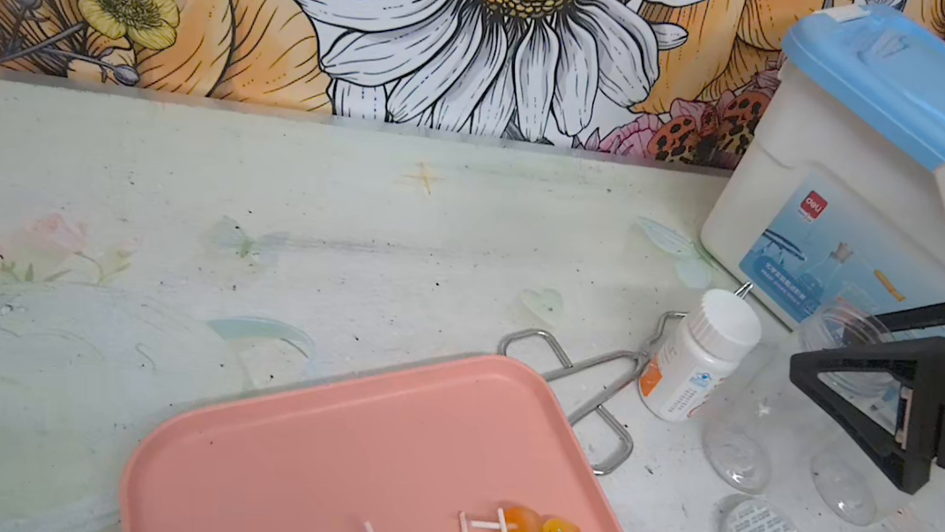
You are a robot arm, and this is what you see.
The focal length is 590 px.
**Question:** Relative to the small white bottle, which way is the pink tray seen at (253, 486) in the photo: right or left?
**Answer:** left

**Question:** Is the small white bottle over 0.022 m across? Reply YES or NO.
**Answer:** YES

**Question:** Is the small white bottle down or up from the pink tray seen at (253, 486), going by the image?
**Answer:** up

